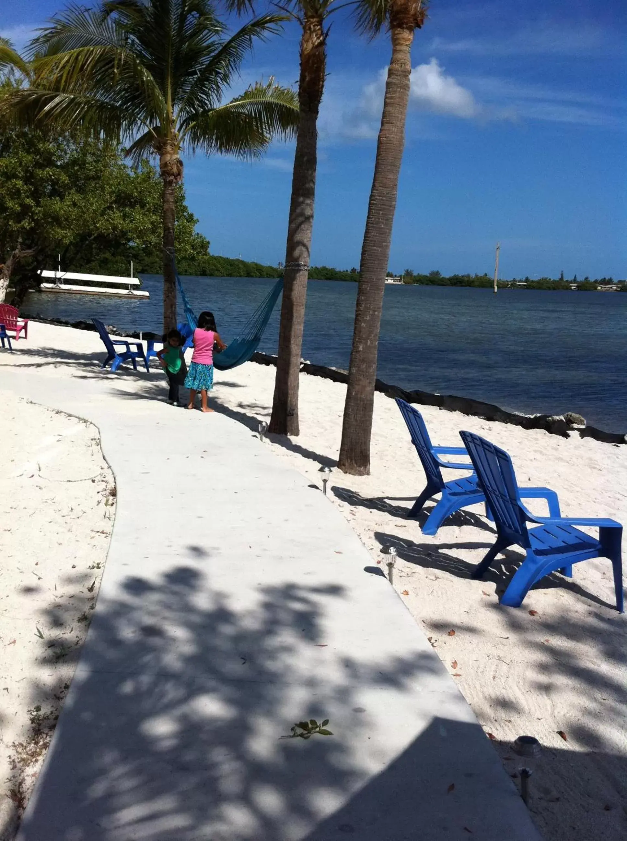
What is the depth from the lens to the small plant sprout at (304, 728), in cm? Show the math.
Edges: (282, 737), (331, 731)
Physical size across the view ~ 16.9 cm
Apparent size = sqrt((331 - 282)**2 + (737 - 731)**2) = 49 px
Focal length ~ 770 px
Distance = focal length * physical size / apparent size = 770 * 16.9 / 49 = 265.6 cm
